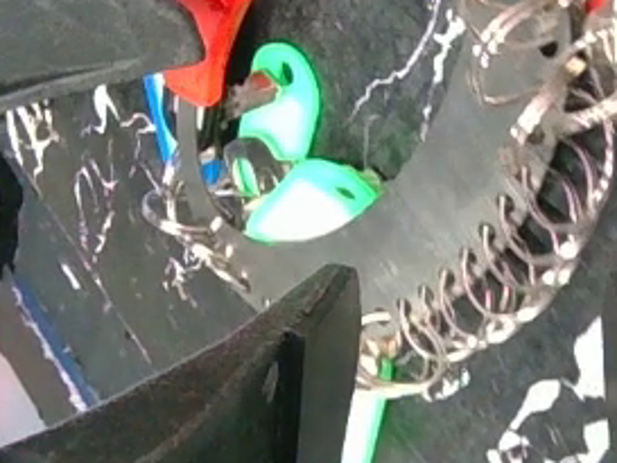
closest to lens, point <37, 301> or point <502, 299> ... point <502, 299>
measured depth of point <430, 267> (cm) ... 20
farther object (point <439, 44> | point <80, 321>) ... point <80, 321>
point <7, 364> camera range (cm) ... 49
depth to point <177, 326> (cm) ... 33
